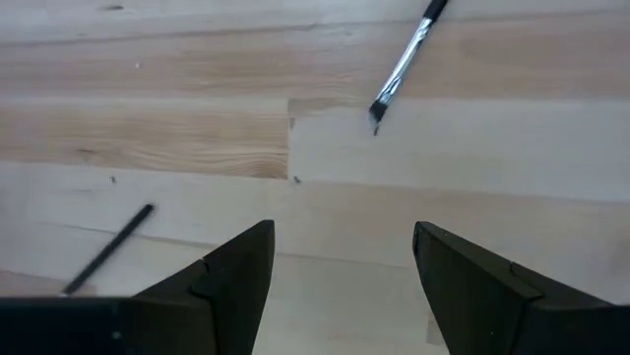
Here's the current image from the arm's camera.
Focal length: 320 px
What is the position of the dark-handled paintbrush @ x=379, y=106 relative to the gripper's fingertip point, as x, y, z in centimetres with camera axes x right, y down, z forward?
[2.1, -5.4, 4.9]
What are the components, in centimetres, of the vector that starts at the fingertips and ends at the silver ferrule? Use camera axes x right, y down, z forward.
[2.6, -6.5, 4.6]
